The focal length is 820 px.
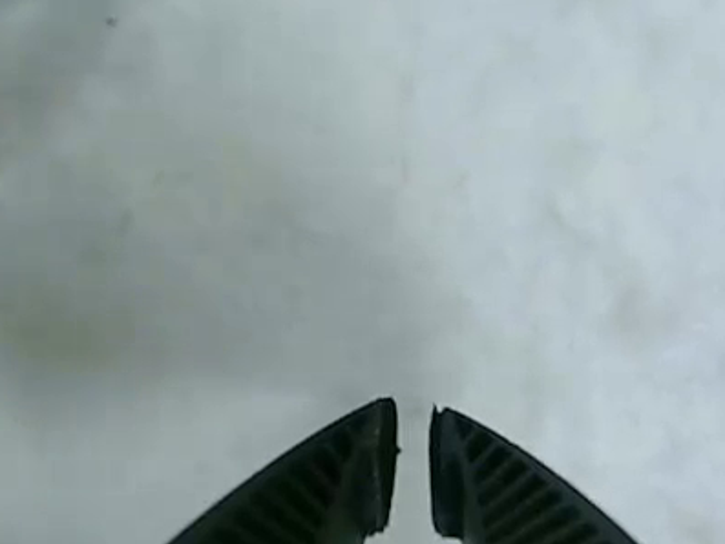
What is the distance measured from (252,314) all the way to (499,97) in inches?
2.09

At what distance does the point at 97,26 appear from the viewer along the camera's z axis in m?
0.126

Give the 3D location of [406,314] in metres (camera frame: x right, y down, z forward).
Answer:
(0.007, 0.007, 0.135)

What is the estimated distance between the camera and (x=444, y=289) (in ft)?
0.436

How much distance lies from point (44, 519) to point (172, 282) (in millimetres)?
56

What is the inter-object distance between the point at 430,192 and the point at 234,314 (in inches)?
1.52

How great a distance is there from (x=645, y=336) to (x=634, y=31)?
0.158ft

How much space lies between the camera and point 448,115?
123mm

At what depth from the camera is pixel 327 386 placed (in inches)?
5.57

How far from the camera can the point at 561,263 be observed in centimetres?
12.9

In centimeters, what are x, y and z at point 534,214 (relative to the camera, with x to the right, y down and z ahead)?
(2.7, -0.9, 12.7)

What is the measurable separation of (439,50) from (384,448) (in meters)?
0.059

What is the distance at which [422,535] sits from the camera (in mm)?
151

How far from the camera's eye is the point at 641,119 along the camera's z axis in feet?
0.394

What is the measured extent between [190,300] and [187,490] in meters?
0.038

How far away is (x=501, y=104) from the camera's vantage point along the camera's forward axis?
0.399 feet

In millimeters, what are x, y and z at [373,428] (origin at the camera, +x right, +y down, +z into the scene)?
(2, 23, 121)

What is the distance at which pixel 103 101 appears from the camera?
12.9cm
